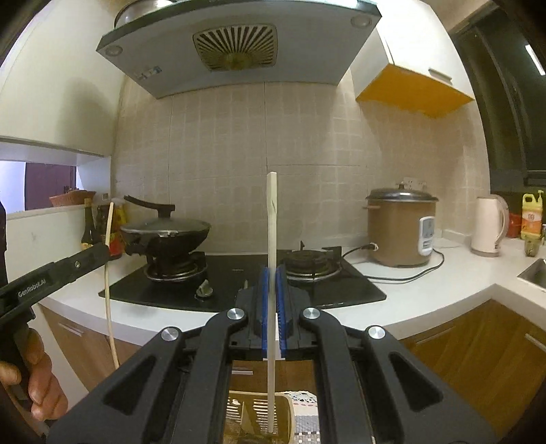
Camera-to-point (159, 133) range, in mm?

Close to 816 mm.

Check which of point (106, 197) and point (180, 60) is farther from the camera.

Point (106, 197), it's more distant.

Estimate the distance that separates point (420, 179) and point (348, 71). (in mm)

Estimated: 647 mm.

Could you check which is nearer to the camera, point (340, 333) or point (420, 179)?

Point (340, 333) sits closer.

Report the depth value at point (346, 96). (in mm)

I'd estimate 804 mm.

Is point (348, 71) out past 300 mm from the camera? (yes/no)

yes

